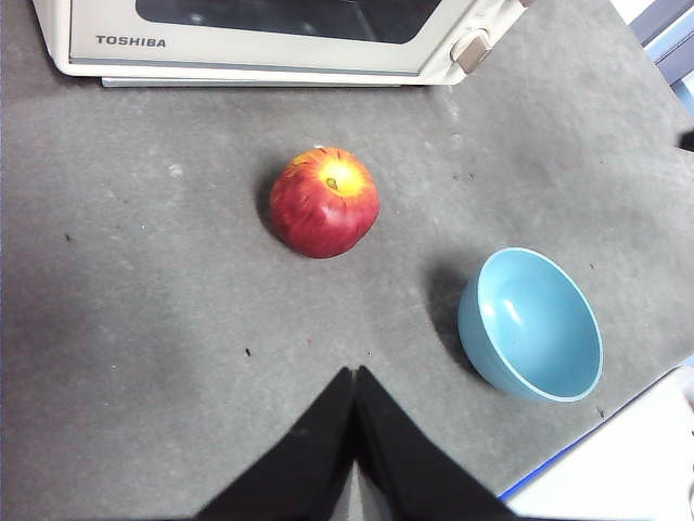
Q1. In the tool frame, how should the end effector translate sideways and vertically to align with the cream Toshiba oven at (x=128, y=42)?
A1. left: 141 mm, up: 90 mm

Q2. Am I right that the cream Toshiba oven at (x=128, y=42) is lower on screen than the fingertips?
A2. no

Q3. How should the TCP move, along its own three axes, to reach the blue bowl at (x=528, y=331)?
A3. right: 149 mm, down: 136 mm, forward: 274 mm

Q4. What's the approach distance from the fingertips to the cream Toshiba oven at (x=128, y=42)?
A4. 230 mm

